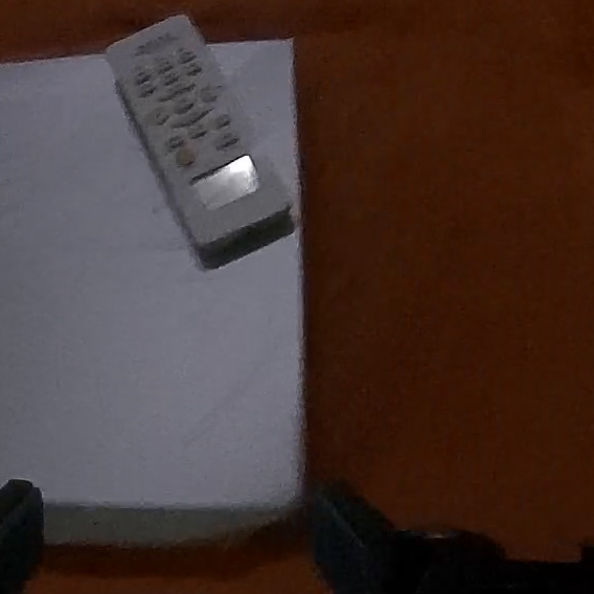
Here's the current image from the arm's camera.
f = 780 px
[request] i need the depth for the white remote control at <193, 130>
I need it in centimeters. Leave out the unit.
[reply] 36.2
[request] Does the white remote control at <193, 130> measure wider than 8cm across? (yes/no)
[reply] No.
